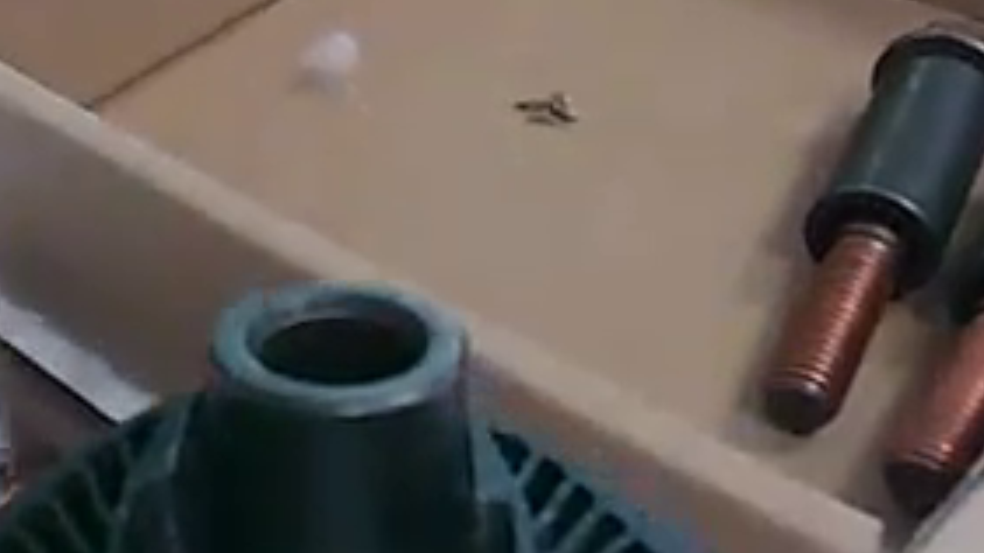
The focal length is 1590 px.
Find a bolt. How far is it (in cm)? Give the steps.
Pixel: (877, 232)
Edge pixels: (820, 201), (939, 260)
Span in the image = sqrt((939 - 820)^2 + (260 - 201)^2) = 133 px
True span ≈ 1.9 cm
Depth = focal length * true span / span in the image = 1590 * 1.9 / 133 = 22.7 cm
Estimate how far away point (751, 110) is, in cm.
28.0
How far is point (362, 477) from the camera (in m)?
0.114
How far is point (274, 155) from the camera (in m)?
0.279
